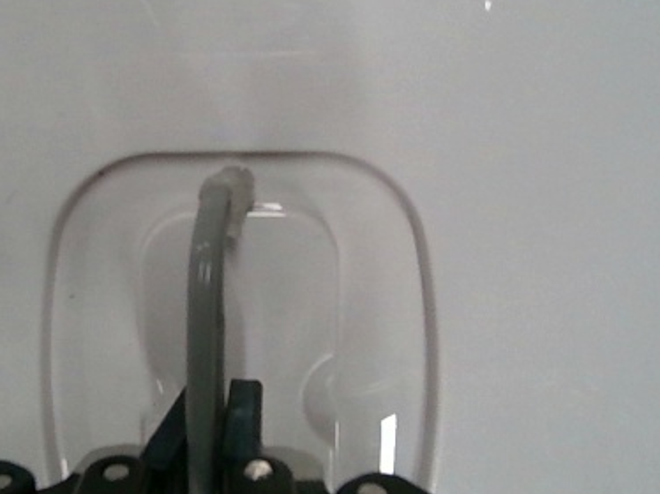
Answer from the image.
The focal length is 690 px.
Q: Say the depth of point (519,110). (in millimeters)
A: around 162 millimeters
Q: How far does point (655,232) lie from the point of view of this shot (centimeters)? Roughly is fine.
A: around 17 centimeters
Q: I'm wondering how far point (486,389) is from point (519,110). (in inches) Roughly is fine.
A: around 3 inches
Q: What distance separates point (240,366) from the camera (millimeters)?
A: around 168 millimeters
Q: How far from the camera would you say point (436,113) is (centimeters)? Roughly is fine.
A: around 16 centimeters
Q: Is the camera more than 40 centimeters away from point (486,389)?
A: no
